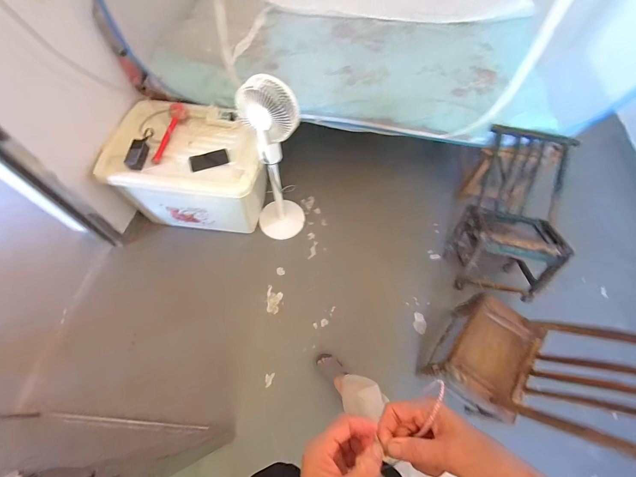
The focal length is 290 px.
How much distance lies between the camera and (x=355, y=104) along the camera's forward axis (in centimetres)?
151.8

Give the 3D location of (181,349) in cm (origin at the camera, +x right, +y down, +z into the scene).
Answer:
(-62.2, 50.6, 132.3)

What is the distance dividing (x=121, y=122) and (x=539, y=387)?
194.7 cm

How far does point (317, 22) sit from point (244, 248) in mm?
1367

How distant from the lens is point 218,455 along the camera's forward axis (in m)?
1.197

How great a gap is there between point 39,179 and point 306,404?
1442 mm

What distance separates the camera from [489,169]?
1.435m

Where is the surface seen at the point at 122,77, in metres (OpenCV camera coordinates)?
(-0.873, -0.715, 1.293)

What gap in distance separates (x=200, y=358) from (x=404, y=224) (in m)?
1.238

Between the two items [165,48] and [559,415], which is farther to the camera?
[165,48]

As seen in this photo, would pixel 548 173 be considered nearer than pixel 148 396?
No

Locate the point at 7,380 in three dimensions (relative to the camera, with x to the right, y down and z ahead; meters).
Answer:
(-1.461, 0.669, 1.367)

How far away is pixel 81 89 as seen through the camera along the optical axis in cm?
108.5

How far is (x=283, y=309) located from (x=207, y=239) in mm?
558

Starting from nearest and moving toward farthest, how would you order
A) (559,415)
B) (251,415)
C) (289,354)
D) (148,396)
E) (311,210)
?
(559,415)
(148,396)
(251,415)
(289,354)
(311,210)

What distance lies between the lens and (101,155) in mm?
1231

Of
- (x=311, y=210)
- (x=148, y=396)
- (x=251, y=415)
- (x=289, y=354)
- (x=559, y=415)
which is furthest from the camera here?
(x=311, y=210)

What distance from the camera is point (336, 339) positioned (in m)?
1.547

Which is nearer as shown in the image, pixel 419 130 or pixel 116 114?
pixel 116 114

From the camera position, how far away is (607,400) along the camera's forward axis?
84.8cm

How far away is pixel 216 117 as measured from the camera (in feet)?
4.426

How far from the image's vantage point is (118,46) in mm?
1234

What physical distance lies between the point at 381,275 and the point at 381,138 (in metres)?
0.737
